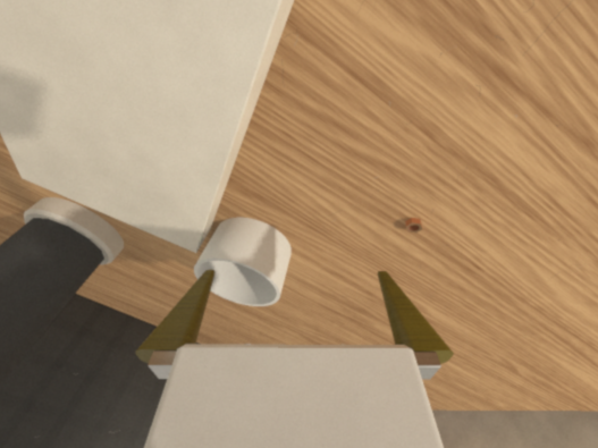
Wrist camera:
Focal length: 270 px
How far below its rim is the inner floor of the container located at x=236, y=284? 1.5 inches.
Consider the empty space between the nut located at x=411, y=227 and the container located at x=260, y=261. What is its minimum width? 3.8 inches.
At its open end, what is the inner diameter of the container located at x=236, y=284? 2.6 inches.
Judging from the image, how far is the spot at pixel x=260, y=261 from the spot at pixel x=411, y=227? 4.3 inches.
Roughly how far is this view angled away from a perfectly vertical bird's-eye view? 50 degrees.
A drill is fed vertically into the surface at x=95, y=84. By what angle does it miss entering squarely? 0 degrees.
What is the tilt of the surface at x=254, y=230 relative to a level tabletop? 89 degrees.
